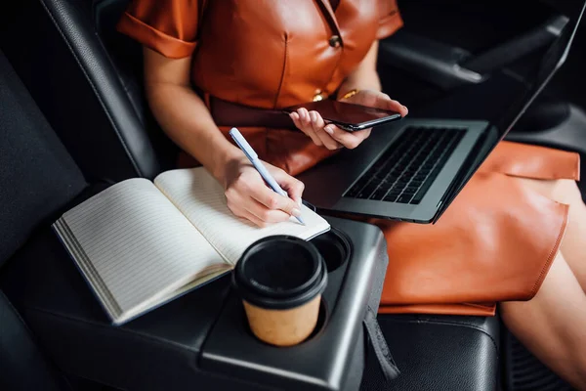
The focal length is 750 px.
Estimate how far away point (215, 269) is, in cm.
76.4
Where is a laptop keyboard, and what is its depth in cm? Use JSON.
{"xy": [407, 166], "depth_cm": 98.7}
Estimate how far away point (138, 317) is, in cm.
74.3
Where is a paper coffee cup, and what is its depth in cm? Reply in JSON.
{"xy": [281, 288], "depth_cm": 66.8}
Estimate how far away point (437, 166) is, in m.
0.980
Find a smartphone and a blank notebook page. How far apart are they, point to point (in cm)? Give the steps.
Smartphone: at (348, 114), depth ≈ 89.1 cm
Blank notebook page: at (221, 218), depth ≈ 82.6 cm
Difference across the image ≈ 18.9 cm
Depth difference = 89.1 - 82.6 = 6.5 cm
Straight-line distance = √(difference across the image² + depth difference²) = √(18.9² + 6.5²) = 20.0 cm
